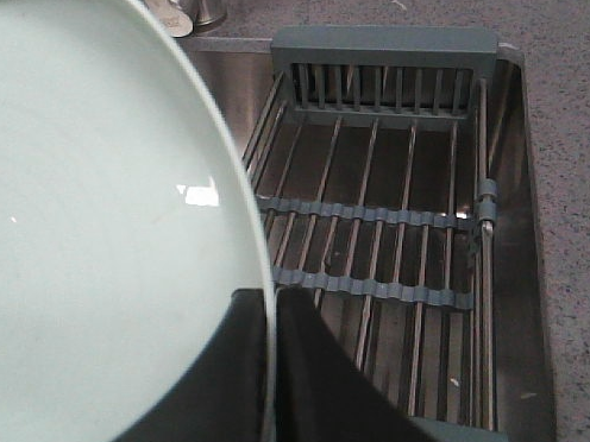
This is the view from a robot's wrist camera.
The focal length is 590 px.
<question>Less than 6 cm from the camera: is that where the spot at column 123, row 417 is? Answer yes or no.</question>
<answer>no</answer>
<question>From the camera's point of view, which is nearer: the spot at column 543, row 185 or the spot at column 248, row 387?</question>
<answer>spot at column 248, row 387</answer>
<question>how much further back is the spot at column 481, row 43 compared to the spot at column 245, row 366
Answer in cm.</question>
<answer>38.5</answer>
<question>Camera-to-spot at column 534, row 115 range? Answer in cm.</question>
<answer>41.0</answer>
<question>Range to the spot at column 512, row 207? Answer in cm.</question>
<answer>38.5</answer>
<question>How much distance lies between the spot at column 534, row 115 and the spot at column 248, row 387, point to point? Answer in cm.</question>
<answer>38.1</answer>
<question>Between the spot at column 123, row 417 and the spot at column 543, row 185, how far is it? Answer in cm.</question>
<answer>30.1</answer>
